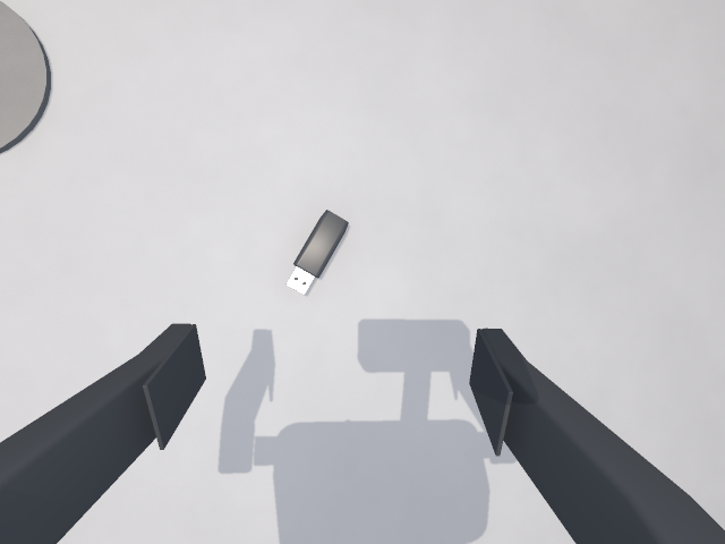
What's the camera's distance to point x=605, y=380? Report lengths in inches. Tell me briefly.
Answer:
Point x=605, y=380 sits 9.9 inches from the camera.
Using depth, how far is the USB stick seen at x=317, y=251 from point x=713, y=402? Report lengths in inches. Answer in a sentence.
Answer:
A straight line from the USB stick seen at x=317, y=251 to point x=713, y=402 would be 11.5 inches long.
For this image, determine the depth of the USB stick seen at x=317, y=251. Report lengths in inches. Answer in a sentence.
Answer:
The USB stick seen at x=317, y=251 is at a depth of 8.4 inches.
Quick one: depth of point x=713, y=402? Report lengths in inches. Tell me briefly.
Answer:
From the lens, point x=713, y=402 is about 10.5 inches away.
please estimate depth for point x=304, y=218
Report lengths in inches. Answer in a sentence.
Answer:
Seen from the camera, point x=304, y=218 lies at a depth of 8.7 inches.
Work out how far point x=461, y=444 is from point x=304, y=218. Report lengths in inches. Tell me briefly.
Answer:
The 3D distance between point x=461, y=444 and point x=304, y=218 comes to 6.5 inches.
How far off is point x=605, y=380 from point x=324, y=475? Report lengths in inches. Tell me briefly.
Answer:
From point x=324, y=475 to point x=605, y=380 it is 7.5 inches.
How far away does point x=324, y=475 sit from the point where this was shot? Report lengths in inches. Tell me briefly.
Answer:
Point x=324, y=475 lies at roughly 8.5 inches from the camera.
